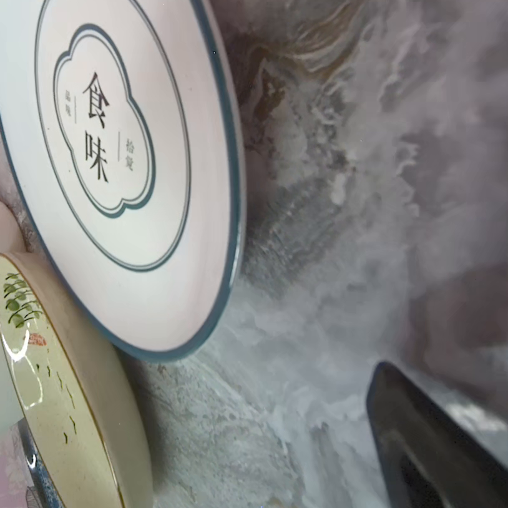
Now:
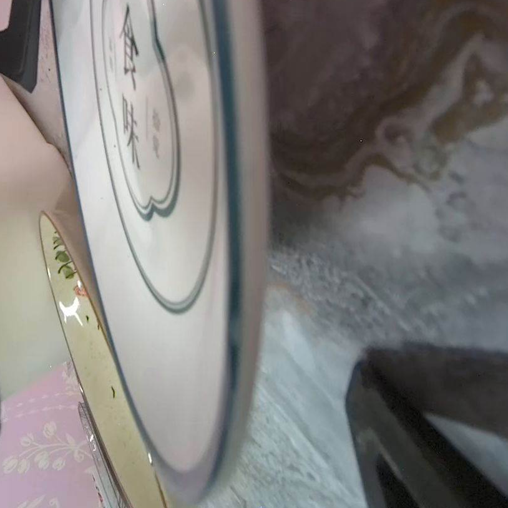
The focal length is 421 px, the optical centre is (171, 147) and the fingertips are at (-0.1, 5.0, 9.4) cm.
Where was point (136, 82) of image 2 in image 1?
[106, 122]
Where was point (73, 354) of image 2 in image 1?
[23, 403]
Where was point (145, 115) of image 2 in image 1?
[117, 144]
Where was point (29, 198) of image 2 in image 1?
out of view
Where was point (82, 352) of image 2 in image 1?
[32, 401]
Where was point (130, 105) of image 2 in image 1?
[96, 138]
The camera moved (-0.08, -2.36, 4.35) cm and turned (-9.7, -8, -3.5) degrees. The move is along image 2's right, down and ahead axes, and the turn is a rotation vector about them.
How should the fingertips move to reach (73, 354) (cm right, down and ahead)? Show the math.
Match in image 1: (23, 403)
Lens distortion: small
With the camera's turn undone = (23, 403) rotated by (9.7, 8, 3.5) degrees = (84, 300)
Disparity in y = 300 - 354 = -54 px
Pixels from centre = 300 - 147 = 153 px
Depth = (focal length × move down - pixels from centre × move ahead) / disparity = (421 × (-2.36) - 153 × 4.35) / (-54) = (-993.56 - 665.55) / (-54) = -1659.11 / (-54) = 30.7 cm
Right of the camera ≈ -7.1 cm
Down from the camera ≈ 14.1 cm
From the fingertips = (right, down, depth) - fingertips = (-7.1, 14.1, 30.7) - (-0.1, 5.0, 9.4) = (-7.0, 9.1, 21.3) cm
Between the fingers? no
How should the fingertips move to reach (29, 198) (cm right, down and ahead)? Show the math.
Match in image 1: out of view, so can't triangulate
Depth by eye ≈ 28.9 cm
Right of the camera ≈ -9.8 cm
Down from the camera ≈ 3.3 cm
From the fingertips = (right, down, depth) - fingertips = (-9.8, 3.3, 28.9) - (-0.1, 5.0, 9.4) = (-9.7, -1.7, 19.5) cm
Between the fingers? no
